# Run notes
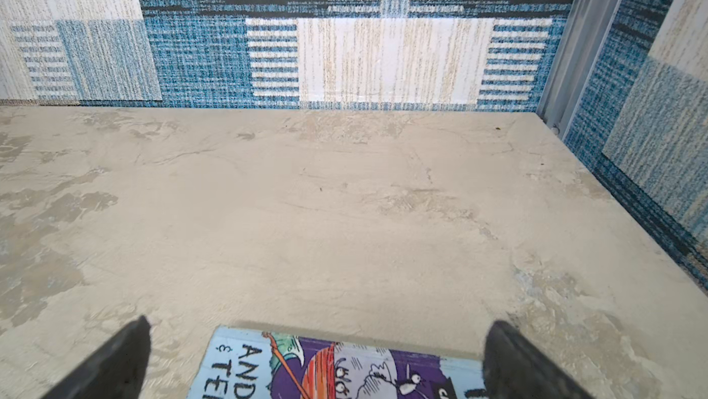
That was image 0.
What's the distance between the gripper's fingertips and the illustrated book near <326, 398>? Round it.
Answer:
10 cm.
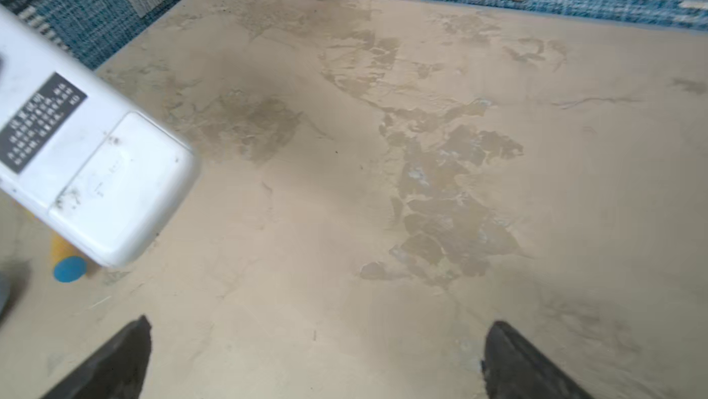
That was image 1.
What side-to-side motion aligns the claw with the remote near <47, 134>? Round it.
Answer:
Left by 10 cm.
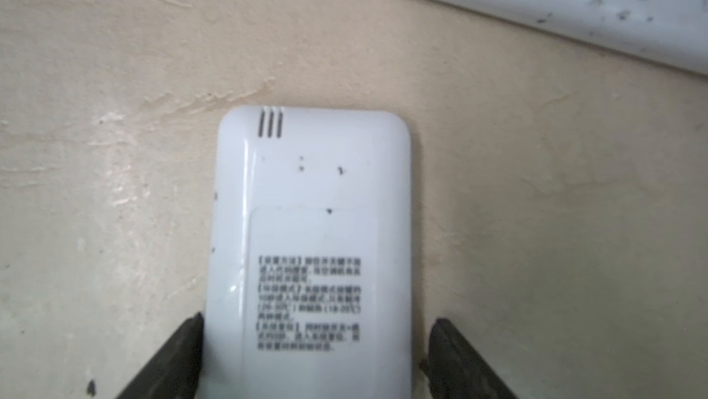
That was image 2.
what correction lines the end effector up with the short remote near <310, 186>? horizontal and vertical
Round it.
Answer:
Left by 0 cm; up by 4 cm.
